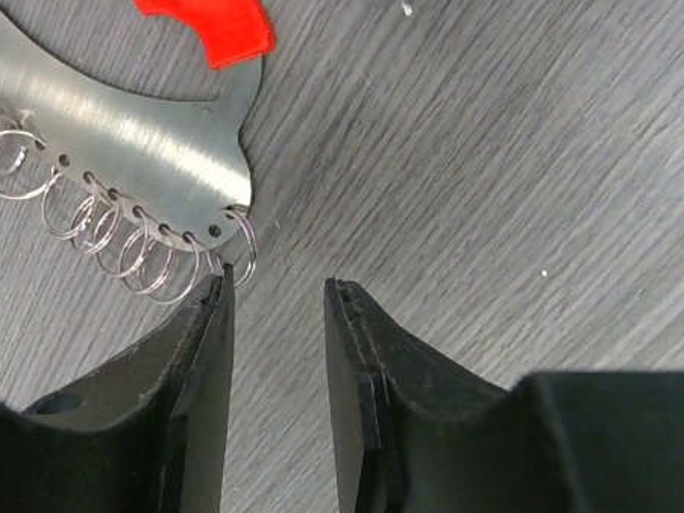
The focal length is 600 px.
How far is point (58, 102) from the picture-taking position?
17.8 centimetres

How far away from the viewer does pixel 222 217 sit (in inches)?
7.02

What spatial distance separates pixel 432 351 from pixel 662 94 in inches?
3.57

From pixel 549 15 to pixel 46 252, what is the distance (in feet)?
0.569

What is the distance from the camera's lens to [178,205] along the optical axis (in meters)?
0.181

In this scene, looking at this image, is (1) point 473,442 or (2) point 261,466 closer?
(1) point 473,442

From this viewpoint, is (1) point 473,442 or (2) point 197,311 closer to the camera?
(1) point 473,442

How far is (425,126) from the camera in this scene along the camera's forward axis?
15.6 centimetres

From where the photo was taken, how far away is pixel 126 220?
189 mm

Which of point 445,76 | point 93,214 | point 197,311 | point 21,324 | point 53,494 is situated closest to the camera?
point 53,494

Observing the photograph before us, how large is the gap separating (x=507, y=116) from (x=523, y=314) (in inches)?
2.14

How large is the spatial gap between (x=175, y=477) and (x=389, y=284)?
107mm

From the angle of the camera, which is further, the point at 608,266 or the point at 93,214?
the point at 93,214

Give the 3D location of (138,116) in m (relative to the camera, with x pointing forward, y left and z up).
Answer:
(0.173, 0.061, 0.042)

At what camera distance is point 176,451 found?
76 mm

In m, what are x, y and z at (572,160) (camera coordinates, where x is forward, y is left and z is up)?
(0.151, -0.057, 0.024)

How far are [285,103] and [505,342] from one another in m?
0.090

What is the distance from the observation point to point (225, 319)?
0.444 feet

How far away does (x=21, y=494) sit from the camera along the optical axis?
0.039 m

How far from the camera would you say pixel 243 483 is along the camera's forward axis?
21.5 cm

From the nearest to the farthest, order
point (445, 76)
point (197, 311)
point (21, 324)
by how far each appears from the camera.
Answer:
point (197, 311), point (445, 76), point (21, 324)

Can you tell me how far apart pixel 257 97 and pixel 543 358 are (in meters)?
0.108

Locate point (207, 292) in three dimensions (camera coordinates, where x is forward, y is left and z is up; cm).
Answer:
(12.9, 3.0, -0.8)
